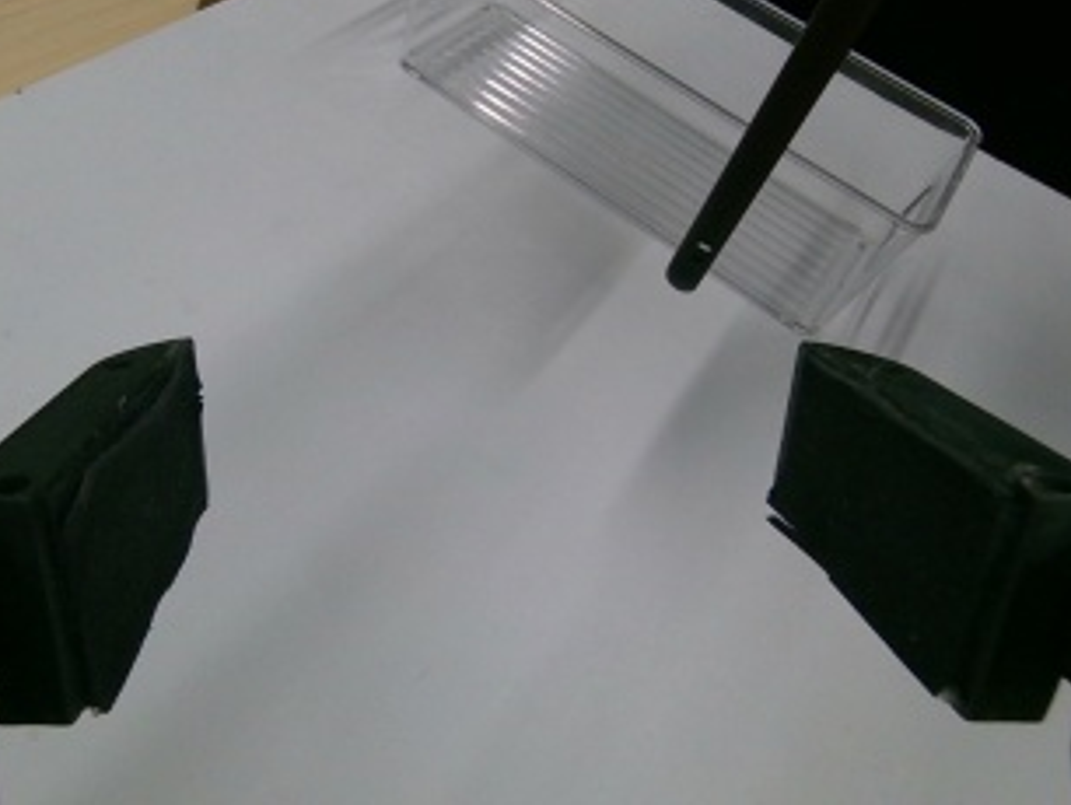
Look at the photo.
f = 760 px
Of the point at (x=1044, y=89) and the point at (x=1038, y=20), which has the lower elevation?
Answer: The point at (x=1044, y=89).
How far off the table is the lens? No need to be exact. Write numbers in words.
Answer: Two hundred forty-seven millimetres.
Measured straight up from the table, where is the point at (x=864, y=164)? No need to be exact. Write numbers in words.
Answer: Sixteen millimetres.
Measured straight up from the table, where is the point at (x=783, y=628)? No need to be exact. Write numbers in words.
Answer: Zero millimetres.
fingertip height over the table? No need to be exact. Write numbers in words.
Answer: One hundred fifty-six millimetres.
